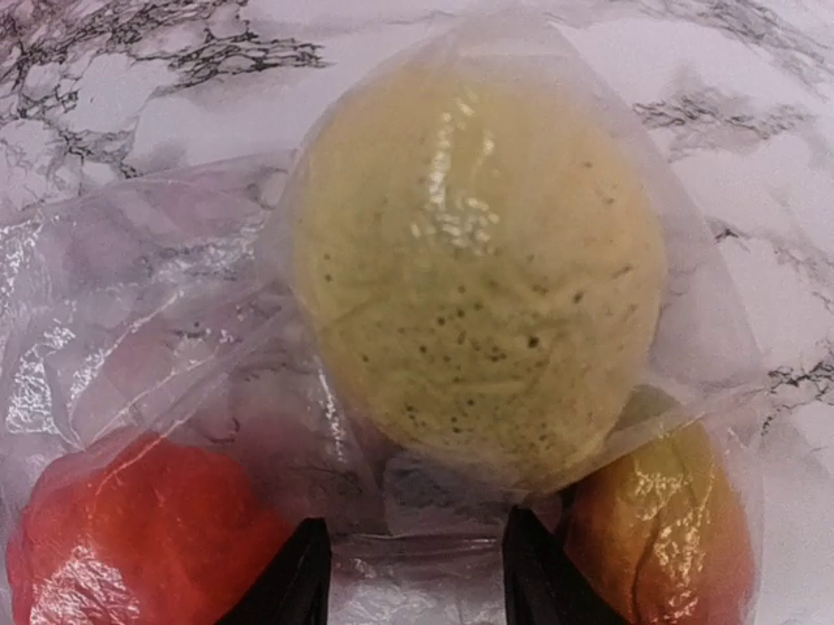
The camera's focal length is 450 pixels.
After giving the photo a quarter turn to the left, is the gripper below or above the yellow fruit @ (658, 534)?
Below
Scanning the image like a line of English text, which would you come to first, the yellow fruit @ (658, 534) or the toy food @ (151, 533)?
The toy food
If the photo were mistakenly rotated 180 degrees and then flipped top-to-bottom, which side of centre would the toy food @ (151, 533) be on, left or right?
Right
